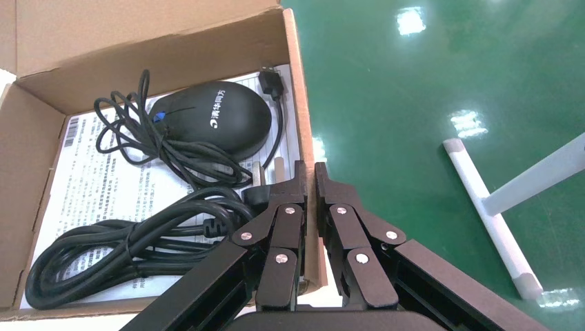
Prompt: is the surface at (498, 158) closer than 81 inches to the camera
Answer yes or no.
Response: Yes.

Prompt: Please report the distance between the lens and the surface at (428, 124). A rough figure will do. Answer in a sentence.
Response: The distance from the camera to the surface at (428, 124) comes out to 41 inches.

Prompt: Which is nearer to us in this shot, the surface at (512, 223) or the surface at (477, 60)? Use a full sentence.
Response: When the surface at (512, 223) and the surface at (477, 60) are compared by distance to the camera, the closer is the surface at (512, 223).

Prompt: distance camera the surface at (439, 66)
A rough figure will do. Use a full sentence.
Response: In camera coordinates, the surface at (439, 66) has a depth of 45 inches.

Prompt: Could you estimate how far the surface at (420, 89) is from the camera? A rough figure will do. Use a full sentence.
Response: The estimated depth of the surface at (420, 89) from the camera is 44 inches.

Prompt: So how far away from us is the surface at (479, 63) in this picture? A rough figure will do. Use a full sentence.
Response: In camera coordinates, the surface at (479, 63) has a depth of 45 inches.

